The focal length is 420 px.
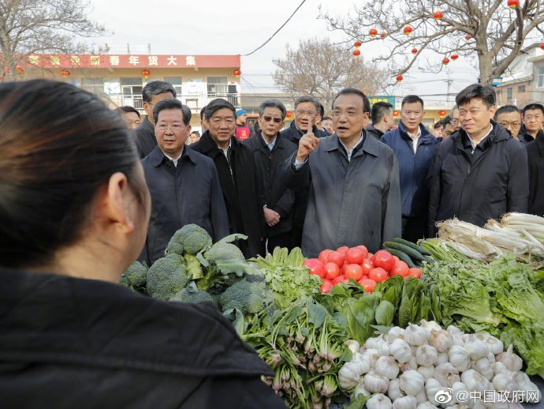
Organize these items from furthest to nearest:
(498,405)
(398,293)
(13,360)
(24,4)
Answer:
(24,4), (398,293), (498,405), (13,360)

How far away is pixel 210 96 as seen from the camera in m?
33.7

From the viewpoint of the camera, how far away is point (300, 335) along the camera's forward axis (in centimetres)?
204

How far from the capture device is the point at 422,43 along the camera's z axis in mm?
11414

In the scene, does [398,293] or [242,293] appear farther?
[398,293]

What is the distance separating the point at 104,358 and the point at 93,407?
0.25ft

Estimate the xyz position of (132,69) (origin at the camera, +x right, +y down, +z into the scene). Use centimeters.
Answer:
(-1086, -1049, 3259)

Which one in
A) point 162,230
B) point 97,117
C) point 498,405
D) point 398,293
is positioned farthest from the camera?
point 162,230

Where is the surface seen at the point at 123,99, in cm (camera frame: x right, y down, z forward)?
(-1138, -806, 3198)

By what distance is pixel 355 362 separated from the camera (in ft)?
6.81

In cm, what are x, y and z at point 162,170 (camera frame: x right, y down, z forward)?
(-98, -30, 371)

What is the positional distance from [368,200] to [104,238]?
3048 mm

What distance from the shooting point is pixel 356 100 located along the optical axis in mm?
3832

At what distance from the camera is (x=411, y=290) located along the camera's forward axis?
2.47 meters

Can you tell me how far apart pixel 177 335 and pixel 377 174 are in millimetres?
3169

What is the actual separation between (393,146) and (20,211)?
16.7 ft

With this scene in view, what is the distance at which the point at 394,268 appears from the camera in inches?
121

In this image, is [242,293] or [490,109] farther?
[490,109]

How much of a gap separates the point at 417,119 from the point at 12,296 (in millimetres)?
5424

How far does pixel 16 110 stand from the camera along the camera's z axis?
2.36 feet

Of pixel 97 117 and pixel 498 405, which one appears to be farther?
pixel 498 405

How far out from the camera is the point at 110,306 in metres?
0.68

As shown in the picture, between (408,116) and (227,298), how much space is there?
4229mm
